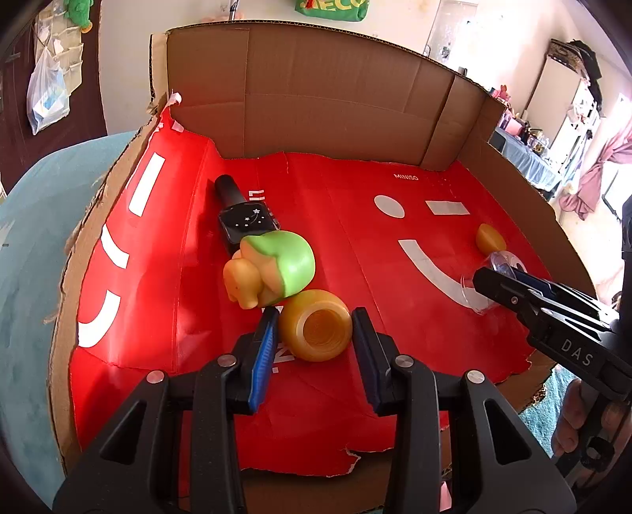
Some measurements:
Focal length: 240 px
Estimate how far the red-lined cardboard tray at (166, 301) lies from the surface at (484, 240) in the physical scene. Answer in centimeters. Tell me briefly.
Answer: Best guess: 25.8 centimetres.
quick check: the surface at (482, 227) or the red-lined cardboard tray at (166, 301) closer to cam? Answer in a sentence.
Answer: The red-lined cardboard tray at (166, 301) sits closer.
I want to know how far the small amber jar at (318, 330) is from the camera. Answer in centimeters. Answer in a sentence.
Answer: It's roughly 10.8 centimetres from the lens.
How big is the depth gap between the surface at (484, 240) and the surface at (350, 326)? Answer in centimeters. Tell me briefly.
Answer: Looks like 8.6 centimetres.
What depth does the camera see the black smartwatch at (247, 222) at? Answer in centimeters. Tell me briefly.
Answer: About 14.3 centimetres.
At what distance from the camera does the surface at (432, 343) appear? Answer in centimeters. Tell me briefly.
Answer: Around 13.2 centimetres.
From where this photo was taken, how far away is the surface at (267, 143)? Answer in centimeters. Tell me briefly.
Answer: Around 21.7 centimetres.
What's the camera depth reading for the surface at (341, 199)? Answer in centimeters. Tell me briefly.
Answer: Somewhere near 20.1 centimetres.
